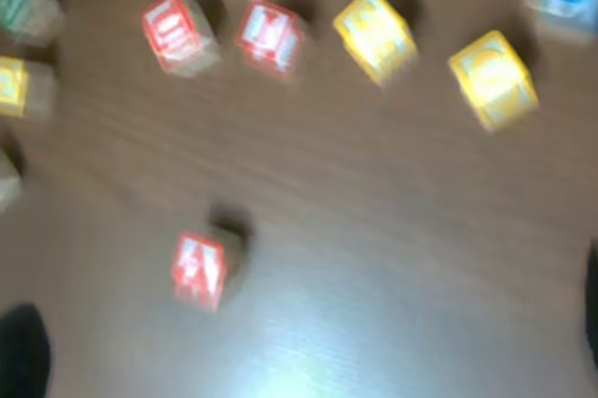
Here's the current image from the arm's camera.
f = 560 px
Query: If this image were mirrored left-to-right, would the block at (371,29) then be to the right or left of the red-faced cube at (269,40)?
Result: left
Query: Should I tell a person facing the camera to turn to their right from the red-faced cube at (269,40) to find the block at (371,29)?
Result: no
